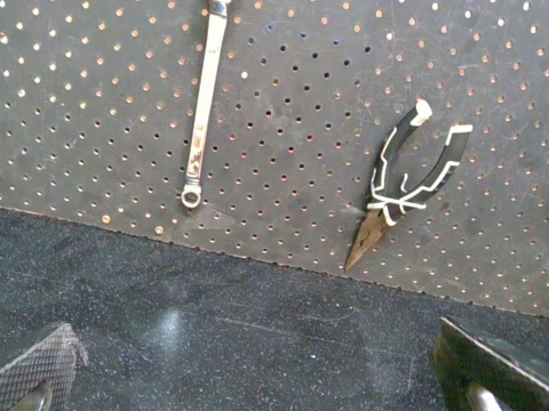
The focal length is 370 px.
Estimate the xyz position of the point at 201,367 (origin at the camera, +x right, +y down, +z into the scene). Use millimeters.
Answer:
(-51, 114, 256)

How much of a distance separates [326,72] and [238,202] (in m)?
0.14

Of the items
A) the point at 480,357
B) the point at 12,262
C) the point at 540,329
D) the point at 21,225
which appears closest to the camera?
the point at 480,357

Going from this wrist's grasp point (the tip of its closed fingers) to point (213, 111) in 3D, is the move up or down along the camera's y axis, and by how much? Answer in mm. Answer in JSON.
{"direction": "up", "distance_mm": 116}

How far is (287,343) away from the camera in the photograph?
29.5cm

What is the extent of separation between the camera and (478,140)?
32.8 centimetres

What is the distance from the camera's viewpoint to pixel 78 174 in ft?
1.09

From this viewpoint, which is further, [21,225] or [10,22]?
[21,225]

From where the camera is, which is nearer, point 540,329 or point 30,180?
point 30,180

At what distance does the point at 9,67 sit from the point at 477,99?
387mm

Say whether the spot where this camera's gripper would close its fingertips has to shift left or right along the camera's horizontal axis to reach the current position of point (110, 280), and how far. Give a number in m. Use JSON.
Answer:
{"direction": "left", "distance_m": 0.131}

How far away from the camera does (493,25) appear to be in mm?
291

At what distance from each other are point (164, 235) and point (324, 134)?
181 millimetres

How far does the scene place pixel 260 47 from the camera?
291 millimetres

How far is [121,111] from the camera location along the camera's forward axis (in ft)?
1.01

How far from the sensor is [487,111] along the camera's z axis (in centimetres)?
31.8

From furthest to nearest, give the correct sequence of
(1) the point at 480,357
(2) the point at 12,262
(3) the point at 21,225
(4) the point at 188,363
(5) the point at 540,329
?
(5) the point at 540,329
(3) the point at 21,225
(2) the point at 12,262
(4) the point at 188,363
(1) the point at 480,357

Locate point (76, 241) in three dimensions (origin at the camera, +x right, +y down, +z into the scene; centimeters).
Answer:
(-18.5, 3.4, 33.0)

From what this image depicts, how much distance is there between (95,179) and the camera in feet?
1.09

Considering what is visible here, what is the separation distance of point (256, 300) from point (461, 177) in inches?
8.35

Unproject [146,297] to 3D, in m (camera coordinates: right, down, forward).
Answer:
(-0.105, 0.076, 0.297)

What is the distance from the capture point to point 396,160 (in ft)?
1.09

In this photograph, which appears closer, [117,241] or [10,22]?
[10,22]

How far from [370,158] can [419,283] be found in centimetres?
14.9

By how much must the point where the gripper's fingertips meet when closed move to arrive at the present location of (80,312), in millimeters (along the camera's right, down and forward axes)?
(-138, 45, 171)

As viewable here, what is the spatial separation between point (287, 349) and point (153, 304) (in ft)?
0.37

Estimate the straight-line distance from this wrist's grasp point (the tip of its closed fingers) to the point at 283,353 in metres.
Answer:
0.20
